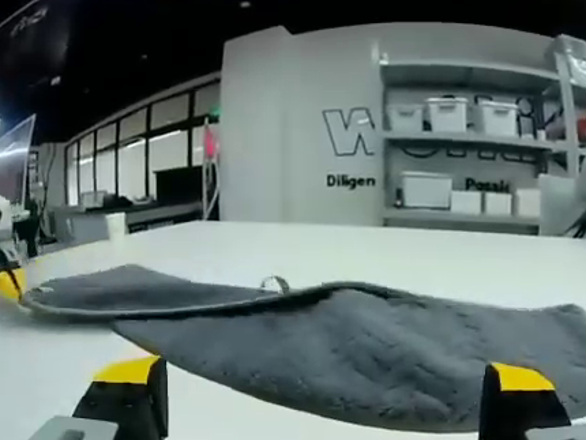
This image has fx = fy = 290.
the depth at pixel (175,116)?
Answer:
3.989 m
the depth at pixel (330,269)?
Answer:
0.494 m
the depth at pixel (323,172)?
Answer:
2.737 m
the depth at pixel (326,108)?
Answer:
2.652 m
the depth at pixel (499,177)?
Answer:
2.077 m
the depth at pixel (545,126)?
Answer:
1.784 m
